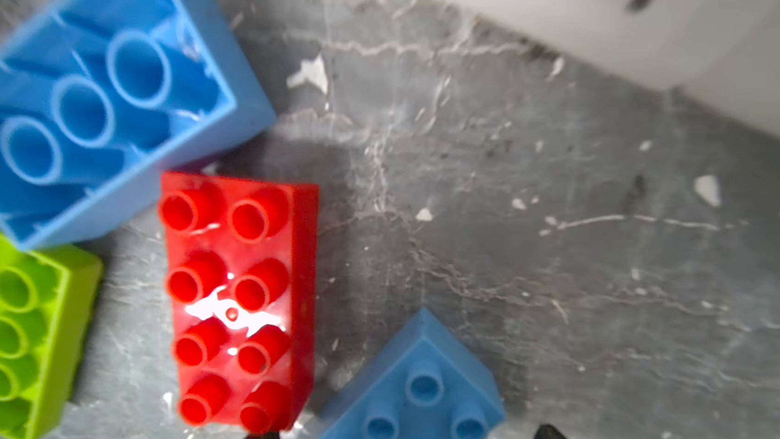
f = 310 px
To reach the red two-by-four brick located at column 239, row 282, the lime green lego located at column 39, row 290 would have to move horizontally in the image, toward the right.
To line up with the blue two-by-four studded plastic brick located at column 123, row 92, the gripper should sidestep left.
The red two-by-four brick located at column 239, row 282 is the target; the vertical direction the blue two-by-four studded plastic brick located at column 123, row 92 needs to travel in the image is down.
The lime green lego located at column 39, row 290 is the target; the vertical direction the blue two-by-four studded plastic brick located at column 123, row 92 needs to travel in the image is down.
